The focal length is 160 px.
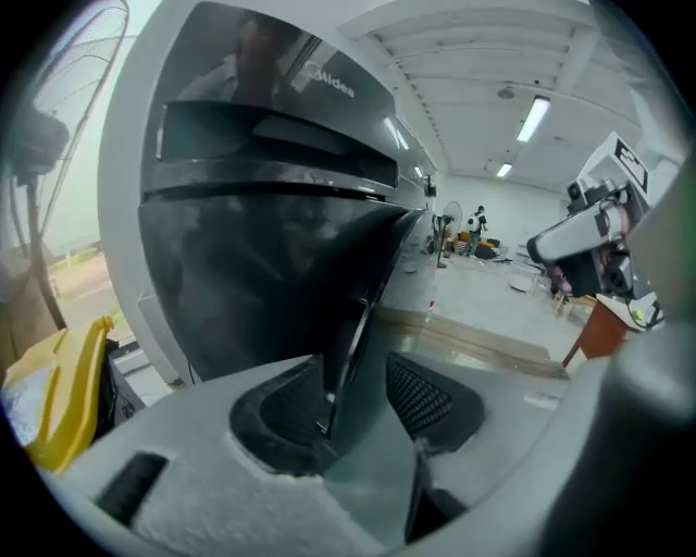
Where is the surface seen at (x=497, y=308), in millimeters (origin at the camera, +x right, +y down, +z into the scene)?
(1886, 431, 1712)

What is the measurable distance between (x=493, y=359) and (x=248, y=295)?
1348 millimetres

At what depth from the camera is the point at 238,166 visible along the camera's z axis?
0.063m

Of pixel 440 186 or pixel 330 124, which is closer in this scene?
pixel 330 124

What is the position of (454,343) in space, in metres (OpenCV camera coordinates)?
(0.725, 0.487, 1.021)

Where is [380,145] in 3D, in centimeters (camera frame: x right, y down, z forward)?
(2.6, -12.5, 13.2)

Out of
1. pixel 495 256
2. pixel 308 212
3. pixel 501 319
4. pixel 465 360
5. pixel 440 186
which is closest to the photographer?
pixel 308 212

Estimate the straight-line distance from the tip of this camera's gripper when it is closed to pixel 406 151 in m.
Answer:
0.276

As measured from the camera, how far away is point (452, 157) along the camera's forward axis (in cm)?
352.2

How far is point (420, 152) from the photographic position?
278mm

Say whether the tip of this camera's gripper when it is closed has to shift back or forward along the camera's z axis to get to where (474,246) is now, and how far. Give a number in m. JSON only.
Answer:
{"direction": "forward", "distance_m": 4.139}

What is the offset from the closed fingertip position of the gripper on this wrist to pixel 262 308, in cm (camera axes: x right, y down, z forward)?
(-6.8, -3.2, -1.1)

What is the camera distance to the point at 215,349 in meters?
0.078

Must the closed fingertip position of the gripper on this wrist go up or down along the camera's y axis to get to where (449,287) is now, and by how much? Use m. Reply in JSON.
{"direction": "down", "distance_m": 0.136}

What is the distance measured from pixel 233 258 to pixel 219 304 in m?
0.027

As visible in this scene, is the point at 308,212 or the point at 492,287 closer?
the point at 308,212

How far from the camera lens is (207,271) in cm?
6.7

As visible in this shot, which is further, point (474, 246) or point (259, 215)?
point (474, 246)

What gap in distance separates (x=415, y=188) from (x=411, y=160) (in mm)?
52

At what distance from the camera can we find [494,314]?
1.589 metres

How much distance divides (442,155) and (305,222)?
531.0 centimetres

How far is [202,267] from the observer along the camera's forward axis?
0.212ft

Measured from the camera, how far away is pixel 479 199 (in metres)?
4.277

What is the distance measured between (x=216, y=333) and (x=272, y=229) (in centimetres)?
7.2

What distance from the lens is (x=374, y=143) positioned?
12.2 cm

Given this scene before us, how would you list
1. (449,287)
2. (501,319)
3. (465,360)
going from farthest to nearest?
(449,287) > (501,319) > (465,360)

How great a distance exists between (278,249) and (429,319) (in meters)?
1.518
